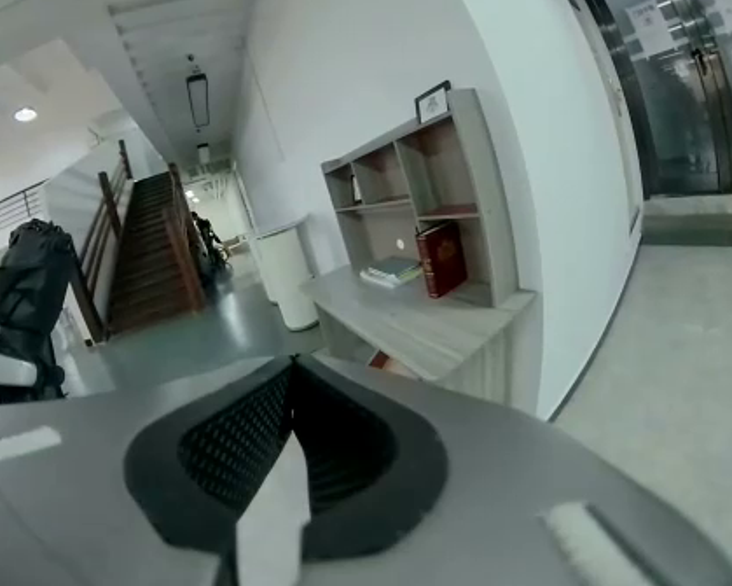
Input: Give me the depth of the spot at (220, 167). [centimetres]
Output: 448 centimetres.
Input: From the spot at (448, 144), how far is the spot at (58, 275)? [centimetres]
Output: 110 centimetres.
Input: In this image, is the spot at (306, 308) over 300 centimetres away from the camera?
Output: Nope.
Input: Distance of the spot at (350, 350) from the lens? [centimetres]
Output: 167 centimetres.
